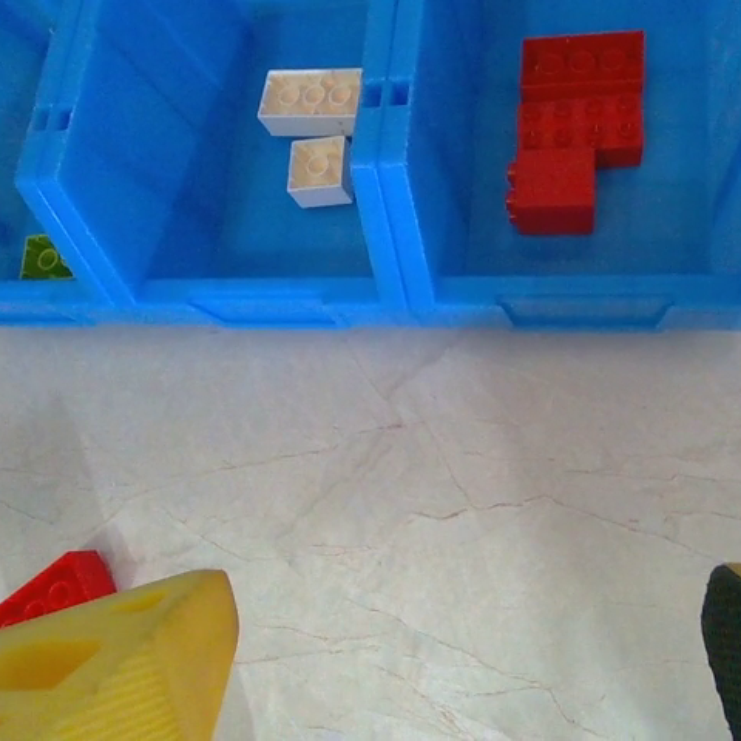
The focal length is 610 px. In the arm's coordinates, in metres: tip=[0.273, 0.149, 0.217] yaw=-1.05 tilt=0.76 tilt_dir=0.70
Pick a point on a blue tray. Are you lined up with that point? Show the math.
Blue tray: at (122, 101)
Where the gripper would land if lowered vertically: (544, 567)
Error right in the picture ≈ -0.184 m
Error up in the picture ≈ 0.215 m
Picture right, in the arm's axes = (cos(yaw), sin(yaw)) = (cos(-1.05), sin(-1.05)) = (0.498, -0.867)
Picture up, in the arm's axes = (-sin(yaw), cos(yaw)) = (0.867, 0.498)
Move = error right * picture right + error up * picture up = -0.184 * (0.498, -0.867) + 0.215 * (0.867, 0.498) = (0.095, 0.267) m
New position = tip + move = (0.273, 0.149) + (0.095, 0.267) = (0.368, 0.416) m
Length of the move = sqrt(0.095^2 + 0.267^2) = 0.283 m
Lined up (within 0.02 m)? 0.283 >= 0.02, so no
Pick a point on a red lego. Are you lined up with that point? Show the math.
Red lego: at (551, 193)
Where the gripper would land if lowered vertically: (544, 567)
Error right in the picture ≈ 0.015 m
Error up in the picture ≈ 0.173 m
Picture right, in the arm's axes = (cos(yaw), sin(yaw)) = (cos(-1.05), sin(-1.05)) = (0.498, -0.867)
Picture up, in the arm's axes = (-sin(yaw), cos(yaw)) = (0.867, 0.498)
Move = error right * picture right + error up * picture up = 0.015 * (0.498, -0.867) + 0.173 * (0.867, 0.498) = (0.157, 0.073) m
New position = tip + move = (0.273, 0.149) + (0.157, 0.073) = (0.430, 0.222) m
Length of the move = sqrt(0.157^2 + 0.073^2) = 0.173 m
Lined up (within 0.02 m)? 0.173 >= 0.02, so no
